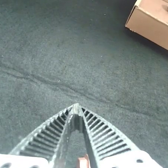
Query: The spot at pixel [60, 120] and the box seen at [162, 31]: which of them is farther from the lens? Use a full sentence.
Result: Of the spot at pixel [60, 120] and the box seen at [162, 31], the one sitting further away is the box seen at [162, 31].
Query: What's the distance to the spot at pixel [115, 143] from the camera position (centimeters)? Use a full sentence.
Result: The camera sees the spot at pixel [115, 143] at a depth of 8.7 cm.
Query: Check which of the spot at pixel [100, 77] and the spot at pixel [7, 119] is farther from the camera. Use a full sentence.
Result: Comparing the spot at pixel [100, 77] with the spot at pixel [7, 119], the object at greater depth is the spot at pixel [100, 77].
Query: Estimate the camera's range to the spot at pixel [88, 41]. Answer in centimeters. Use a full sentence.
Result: The distance between the lens and the spot at pixel [88, 41] is 35.9 cm.
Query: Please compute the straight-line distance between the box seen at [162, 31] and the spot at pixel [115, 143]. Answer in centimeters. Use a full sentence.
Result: A straight line from the box seen at [162, 31] to the spot at pixel [115, 143] would be 35.2 cm long.
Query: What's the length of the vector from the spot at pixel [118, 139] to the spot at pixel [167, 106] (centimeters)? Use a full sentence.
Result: The spot at pixel [118, 139] and the spot at pixel [167, 106] are 25.1 cm apart.
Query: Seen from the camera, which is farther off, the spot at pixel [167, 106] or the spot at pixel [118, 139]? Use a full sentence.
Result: Of the pair the spot at pixel [167, 106] and the spot at pixel [118, 139], the one farther out is the spot at pixel [167, 106].
